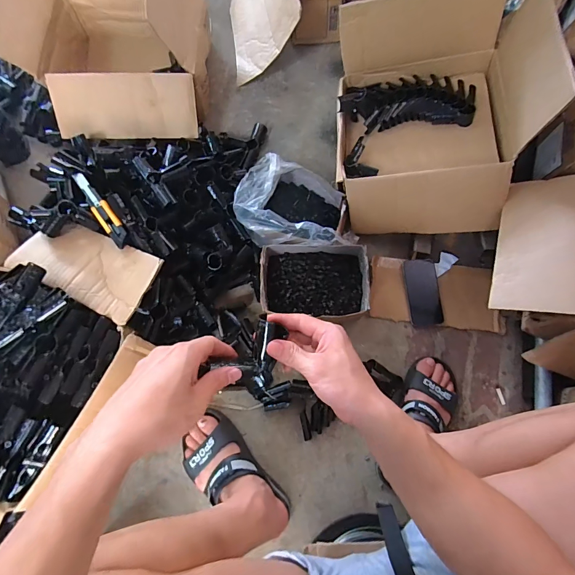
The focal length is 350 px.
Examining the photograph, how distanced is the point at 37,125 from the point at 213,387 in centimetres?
92.0

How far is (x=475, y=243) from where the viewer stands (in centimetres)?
74.5

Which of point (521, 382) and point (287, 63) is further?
point (287, 63)

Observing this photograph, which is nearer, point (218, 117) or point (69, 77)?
point (69, 77)

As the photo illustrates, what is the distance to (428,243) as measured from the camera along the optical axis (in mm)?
741

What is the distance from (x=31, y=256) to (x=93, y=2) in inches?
27.91

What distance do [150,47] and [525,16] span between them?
0.951 m

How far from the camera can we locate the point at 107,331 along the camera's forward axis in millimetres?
622

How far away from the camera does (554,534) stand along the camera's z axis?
33.9 cm

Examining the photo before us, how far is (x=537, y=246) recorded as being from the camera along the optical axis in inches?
23.26

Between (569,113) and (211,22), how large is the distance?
95.6cm

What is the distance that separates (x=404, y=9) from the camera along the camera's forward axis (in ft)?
2.139

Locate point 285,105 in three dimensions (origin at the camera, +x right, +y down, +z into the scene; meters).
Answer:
(-0.005, -0.483, 0.910)

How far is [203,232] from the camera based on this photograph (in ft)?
2.400

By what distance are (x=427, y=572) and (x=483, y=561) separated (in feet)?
0.465

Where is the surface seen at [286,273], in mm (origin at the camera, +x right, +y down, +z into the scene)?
(0, -29, 717)

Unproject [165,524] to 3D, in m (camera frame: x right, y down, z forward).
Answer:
(-0.151, 0.295, 0.447)

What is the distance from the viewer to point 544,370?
2.047 feet

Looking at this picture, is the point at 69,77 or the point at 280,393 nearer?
the point at 280,393

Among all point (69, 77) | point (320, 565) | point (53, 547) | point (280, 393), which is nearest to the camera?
point (53, 547)

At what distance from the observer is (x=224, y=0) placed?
101.9 centimetres

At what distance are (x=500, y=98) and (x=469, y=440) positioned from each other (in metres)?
0.669

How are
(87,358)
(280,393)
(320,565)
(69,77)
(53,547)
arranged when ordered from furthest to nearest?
(69,77) > (280,393) > (87,358) > (320,565) > (53,547)
